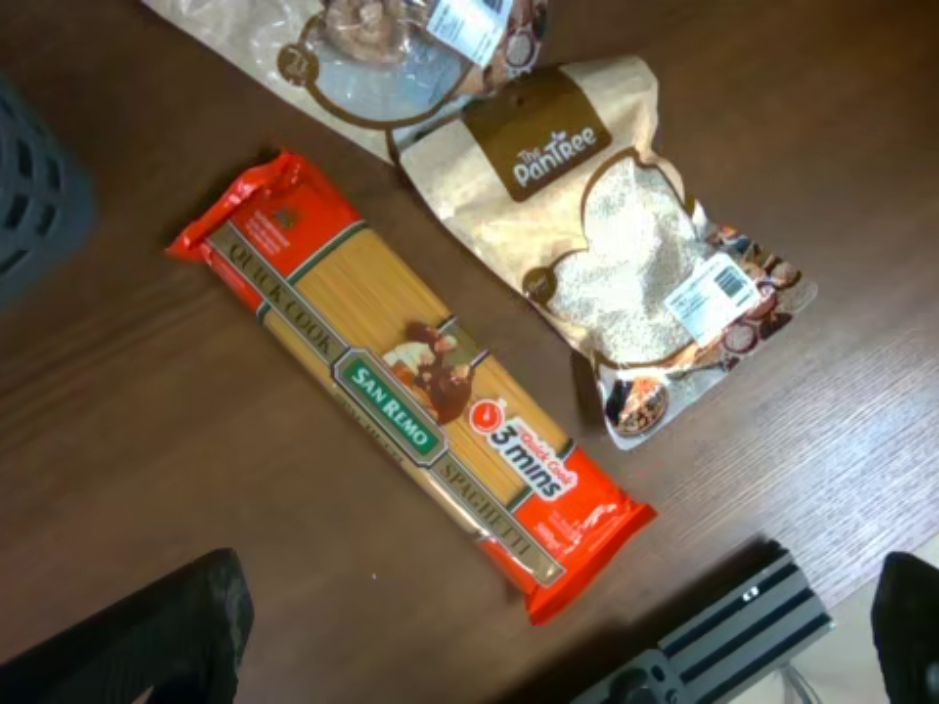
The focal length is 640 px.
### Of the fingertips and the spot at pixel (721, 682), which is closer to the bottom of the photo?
The spot at pixel (721, 682) is closer to the bottom edge than the fingertips.

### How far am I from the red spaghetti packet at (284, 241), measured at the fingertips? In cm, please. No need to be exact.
32 cm, roughly.

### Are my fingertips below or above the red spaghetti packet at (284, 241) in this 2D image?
In the 2D image, the fingertips are below the red spaghetti packet at (284, 241).

